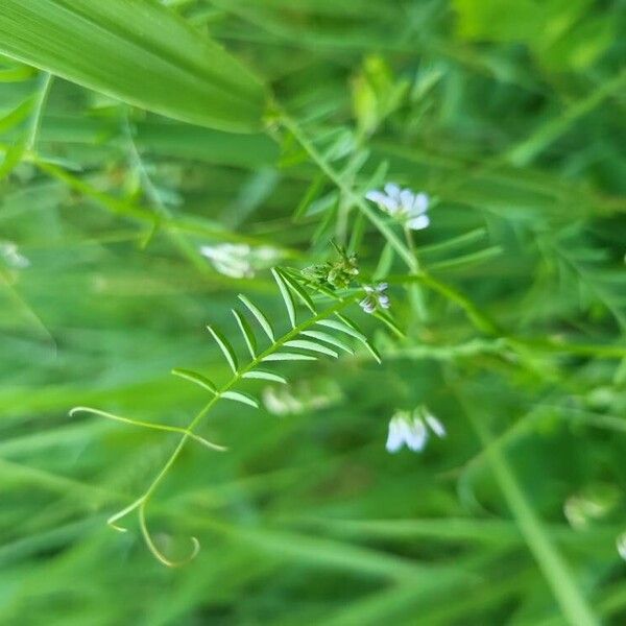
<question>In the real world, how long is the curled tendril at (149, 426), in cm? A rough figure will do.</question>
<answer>3</answer>
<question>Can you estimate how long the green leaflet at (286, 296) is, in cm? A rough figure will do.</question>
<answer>1</answer>
